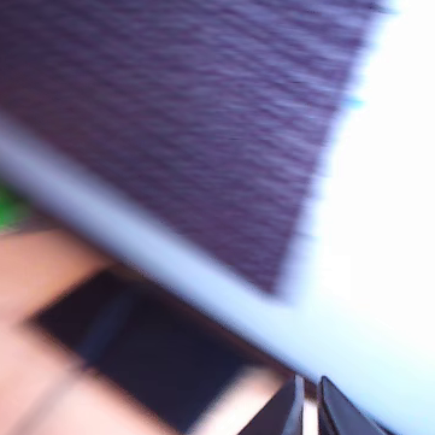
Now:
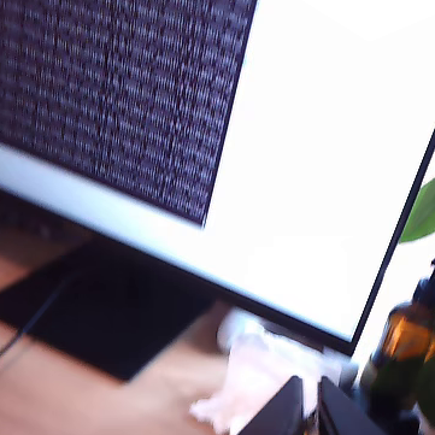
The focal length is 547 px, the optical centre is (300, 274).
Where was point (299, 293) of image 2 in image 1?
[405, 411]
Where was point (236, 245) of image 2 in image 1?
[325, 336]
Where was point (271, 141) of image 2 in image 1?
[388, 226]
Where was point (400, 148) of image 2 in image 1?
out of view
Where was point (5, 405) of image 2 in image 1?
out of view
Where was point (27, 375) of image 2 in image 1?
[78, 427]
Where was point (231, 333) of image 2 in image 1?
hidden
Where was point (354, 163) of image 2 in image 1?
out of view
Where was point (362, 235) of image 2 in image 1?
out of view
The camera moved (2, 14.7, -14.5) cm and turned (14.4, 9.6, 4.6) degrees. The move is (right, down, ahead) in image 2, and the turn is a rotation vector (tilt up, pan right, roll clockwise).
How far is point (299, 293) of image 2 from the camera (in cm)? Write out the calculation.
Match in image 1: (405, 411)
Lens distortion: small
With the camera's turn undone = (405, 411) rotated by (-14.4, -9.6, -4.6) degrees = (335, 560)
Disparity in y = 560 − 293 = 267 px
Pixels from centre = 560 − 274 = 286 px
Depth = (focal length × move down − pixels from centre × move ahead) / disparity = (547 × 14.7 − 286 × (-14.5)) / 267 = (8040.9 − (-4147)) / 267 = 12187.9 / 267 = 45.6 cm
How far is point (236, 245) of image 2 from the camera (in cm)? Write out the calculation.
Match in image 1: (325, 336)
Lens distortion: small
With the camera's turn undone = (325, 336) rotated by (-14.4, -9.6, -4.6) degrees = (242, 485)
Disparity in y = 485 − 245 = 240 px
Pixels from centre = 485 − 274 = 211 px
Depth = (focal length × move down − pixels from centre × move ahead) / disparity = (547 × 14.7 − 211 × (-14.5)) / 240 = (8040.9 − (-3059.5)) / 240 = 11100.4 / 240 = 46.3 cm
